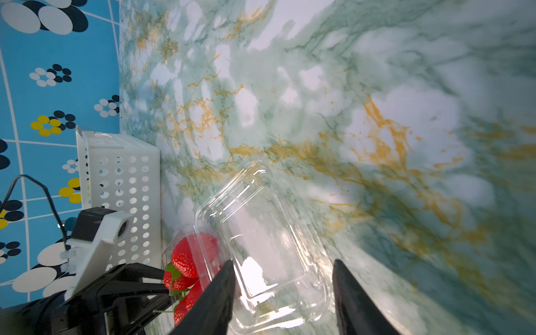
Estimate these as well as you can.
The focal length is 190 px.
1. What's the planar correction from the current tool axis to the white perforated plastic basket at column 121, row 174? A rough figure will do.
0.22 meters to the left, 0.04 meters down.
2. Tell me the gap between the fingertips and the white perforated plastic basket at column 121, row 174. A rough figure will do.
0.28 meters.
